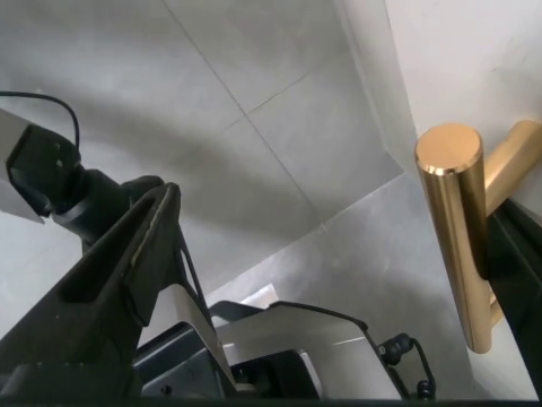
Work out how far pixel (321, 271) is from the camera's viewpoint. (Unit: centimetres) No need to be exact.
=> 92 centimetres
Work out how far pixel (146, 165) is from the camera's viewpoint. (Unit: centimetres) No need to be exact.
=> 72 centimetres
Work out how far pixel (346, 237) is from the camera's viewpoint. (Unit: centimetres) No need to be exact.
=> 92 centimetres
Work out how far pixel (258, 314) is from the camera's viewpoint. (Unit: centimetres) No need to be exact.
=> 68 centimetres
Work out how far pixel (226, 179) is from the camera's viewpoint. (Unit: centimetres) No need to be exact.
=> 79 centimetres
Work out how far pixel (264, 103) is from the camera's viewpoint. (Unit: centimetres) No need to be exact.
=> 70 centimetres
